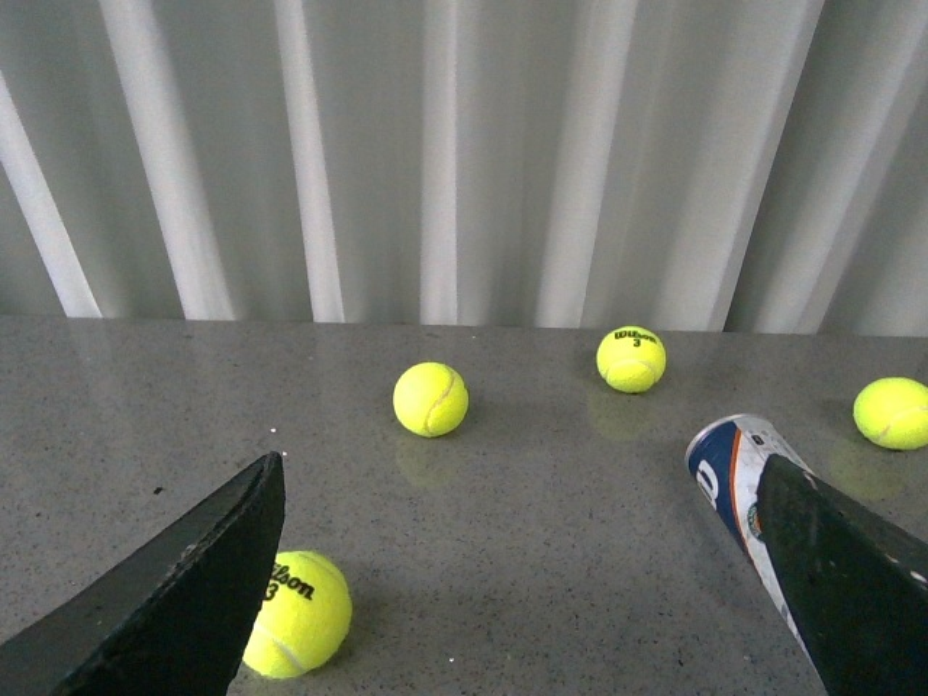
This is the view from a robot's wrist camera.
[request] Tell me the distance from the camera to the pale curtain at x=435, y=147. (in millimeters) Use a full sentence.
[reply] From the look of it, the pale curtain is 605 millimetres from the camera.
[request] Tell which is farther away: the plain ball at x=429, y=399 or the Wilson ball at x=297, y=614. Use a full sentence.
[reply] Of the plain ball at x=429, y=399 and the Wilson ball at x=297, y=614, the more distant from the viewpoint is the plain ball.
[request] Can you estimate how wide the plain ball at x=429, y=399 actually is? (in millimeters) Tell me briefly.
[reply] The plain ball at x=429, y=399 is approximately 66 millimetres in width.
